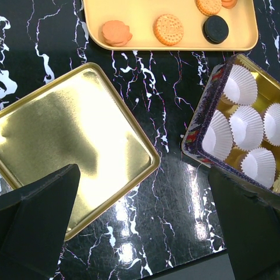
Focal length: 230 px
Prompt: Judging from the image, how far is the gold lid located at x=64, y=146 from the spot at x=195, y=160?
Response: Around 20.0 cm.

Prompt: Does the gold lid located at x=64, y=146 sit beyond the 17 cm mark from the camera? True or false?
Response: True.

Prompt: The spot at x=267, y=52 from the spot at x=195, y=80, distance?
Response: Around 18.0 cm.

Prompt: Estimate depth: the spot at x=277, y=153.
Response: Around 37.8 cm.

